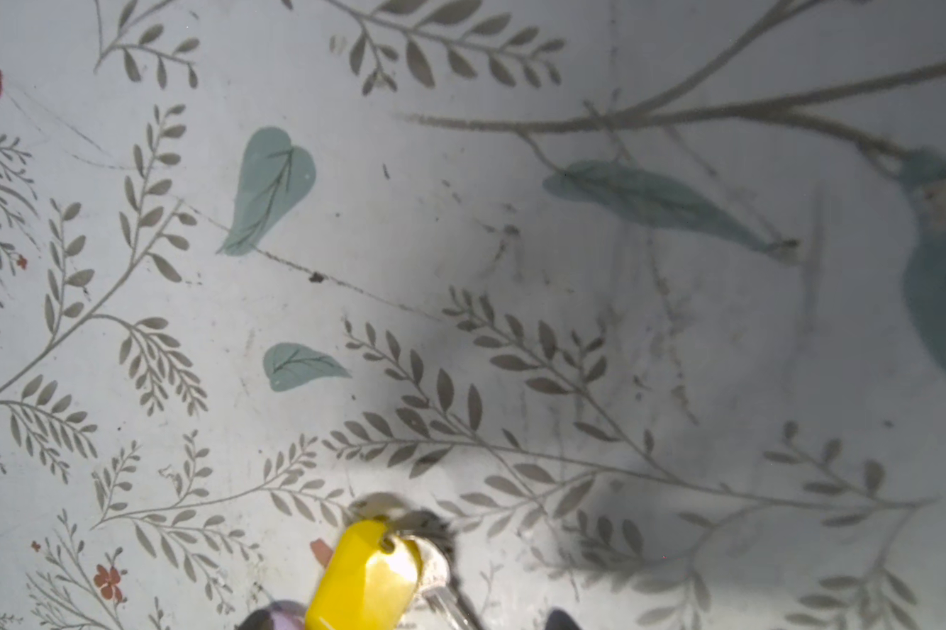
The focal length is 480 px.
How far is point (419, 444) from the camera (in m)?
0.112
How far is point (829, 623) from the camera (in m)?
0.092
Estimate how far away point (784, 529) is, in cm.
9.1
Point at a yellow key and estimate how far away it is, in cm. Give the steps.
Location: (370, 579)
Endpoints: (322, 576), (399, 620)
Size in pixels = √((399 - 322)² + (620 - 576)²) = 89 px
True size ≈ 2.2 cm
Distance = focal length × true size / size in pixels = 480 × 2.2 / 89 = 11.9 cm
